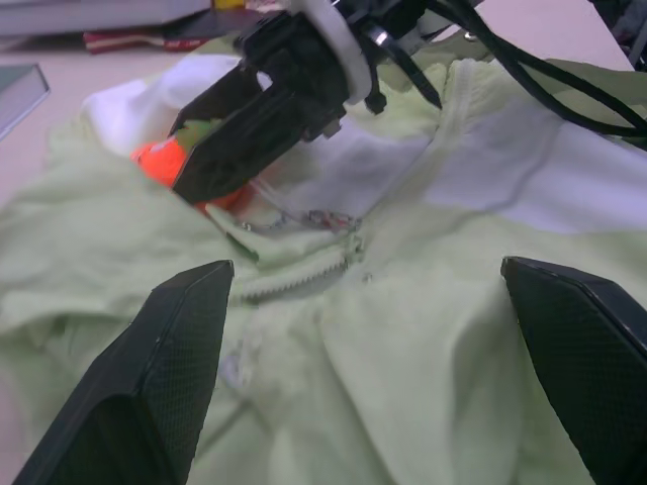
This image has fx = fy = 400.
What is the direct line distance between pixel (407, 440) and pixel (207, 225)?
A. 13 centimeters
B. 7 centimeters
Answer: A.
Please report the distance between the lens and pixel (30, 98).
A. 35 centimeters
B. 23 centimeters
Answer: A.
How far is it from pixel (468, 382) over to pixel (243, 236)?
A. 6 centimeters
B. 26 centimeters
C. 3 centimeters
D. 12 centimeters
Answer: D.
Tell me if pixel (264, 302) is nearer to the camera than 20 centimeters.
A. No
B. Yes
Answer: B.
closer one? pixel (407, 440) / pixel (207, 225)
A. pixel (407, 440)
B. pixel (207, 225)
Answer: A.
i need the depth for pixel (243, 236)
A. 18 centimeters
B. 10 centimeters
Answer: A.
